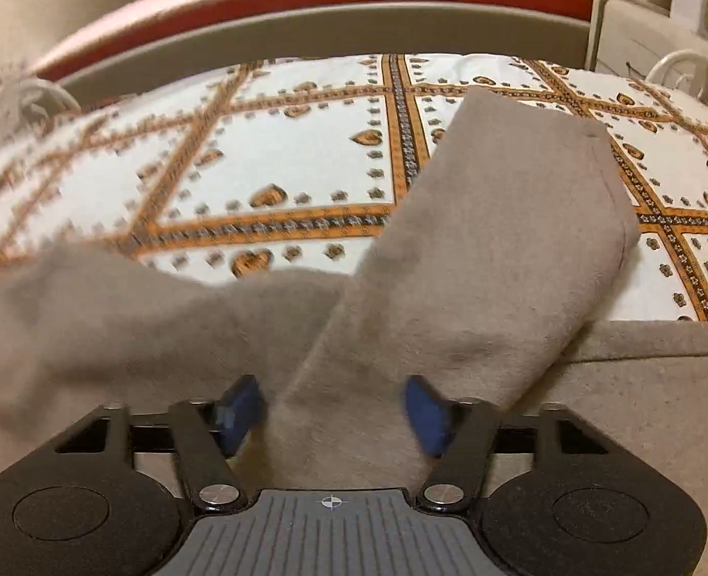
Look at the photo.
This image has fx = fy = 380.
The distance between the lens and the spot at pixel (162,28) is 30.8 in.
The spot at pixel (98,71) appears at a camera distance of 31.0 in.
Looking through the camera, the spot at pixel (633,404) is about 5.1 in away.
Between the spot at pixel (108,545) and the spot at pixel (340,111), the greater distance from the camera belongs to the spot at pixel (340,111).
